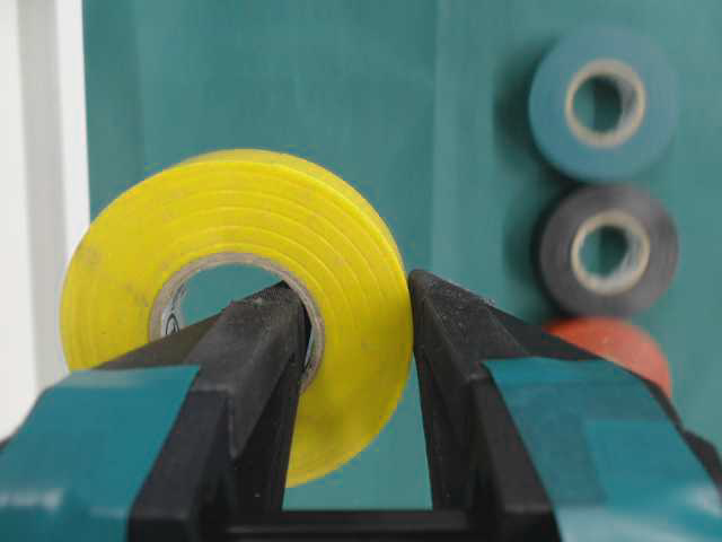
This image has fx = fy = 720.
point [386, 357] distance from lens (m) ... 0.13
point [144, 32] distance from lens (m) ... 0.34
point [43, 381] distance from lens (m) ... 0.10
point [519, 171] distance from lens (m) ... 0.35
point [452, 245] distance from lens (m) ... 0.36
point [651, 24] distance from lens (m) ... 0.35
